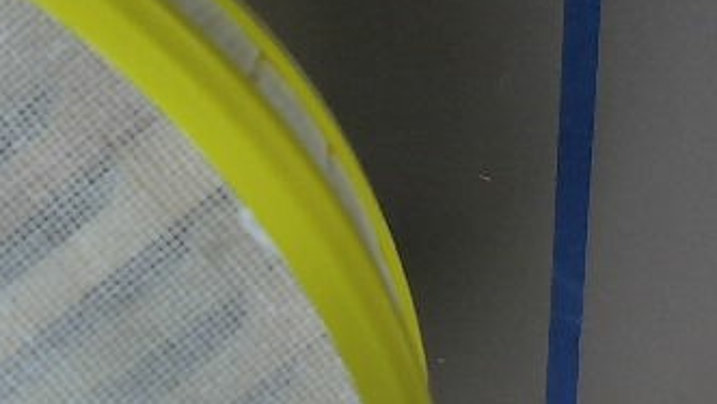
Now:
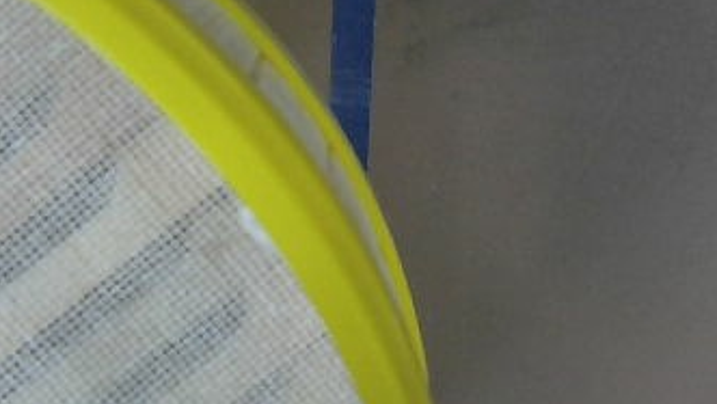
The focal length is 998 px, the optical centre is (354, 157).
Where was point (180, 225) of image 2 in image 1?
moved
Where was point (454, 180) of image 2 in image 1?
out of view
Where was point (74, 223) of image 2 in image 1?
moved
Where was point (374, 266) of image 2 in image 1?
moved
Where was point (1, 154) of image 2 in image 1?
moved
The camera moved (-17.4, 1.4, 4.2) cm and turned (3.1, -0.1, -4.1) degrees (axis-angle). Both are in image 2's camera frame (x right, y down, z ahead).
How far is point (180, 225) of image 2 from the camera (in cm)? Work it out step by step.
In image 1: it moved, so can't triangulate
Depth by eye ~ 14.4 cm
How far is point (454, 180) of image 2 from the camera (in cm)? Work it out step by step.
In image 1: out of view, so can't triangulate
Depth by eye ~ 25.2 cm
